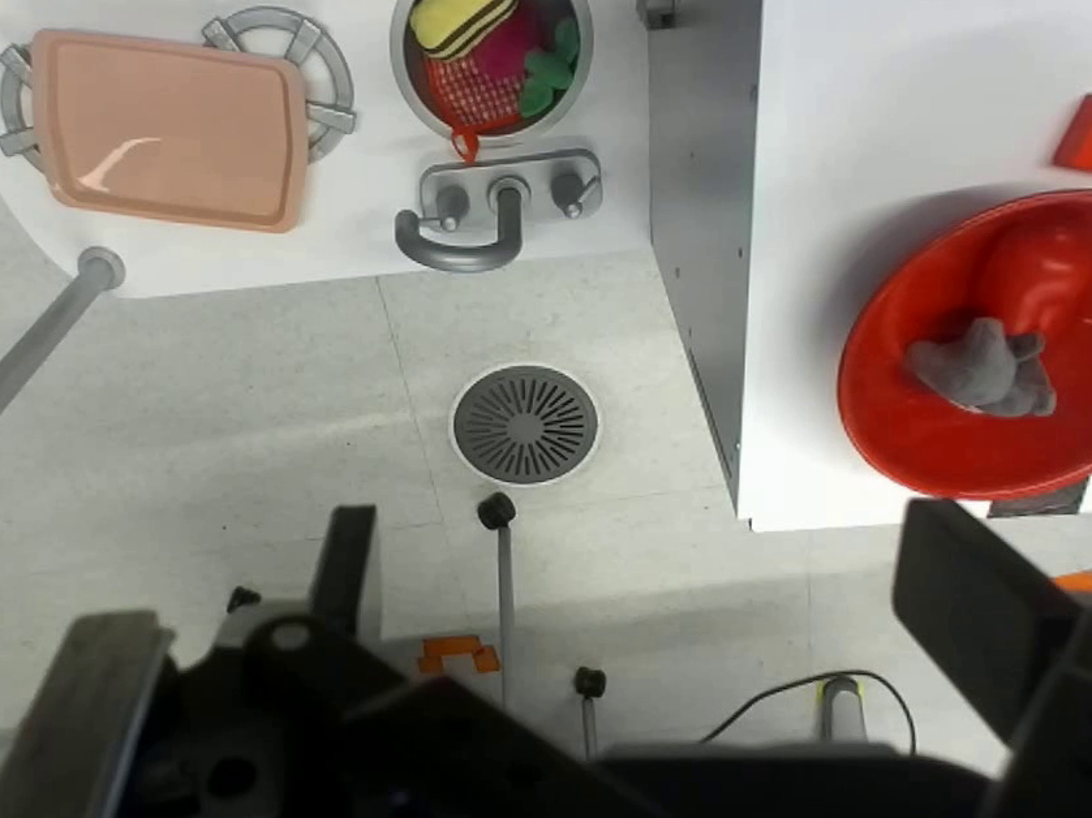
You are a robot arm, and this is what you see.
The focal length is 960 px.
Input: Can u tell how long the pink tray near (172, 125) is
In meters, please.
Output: 0.226 m
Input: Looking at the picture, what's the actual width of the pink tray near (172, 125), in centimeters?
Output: 15.2 cm
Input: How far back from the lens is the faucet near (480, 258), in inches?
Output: 28.8 in
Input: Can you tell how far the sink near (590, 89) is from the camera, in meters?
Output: 0.801 m
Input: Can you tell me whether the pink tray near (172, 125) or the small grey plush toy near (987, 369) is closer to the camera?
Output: the small grey plush toy
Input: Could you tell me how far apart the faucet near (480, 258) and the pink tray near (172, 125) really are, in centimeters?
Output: 29.5 cm
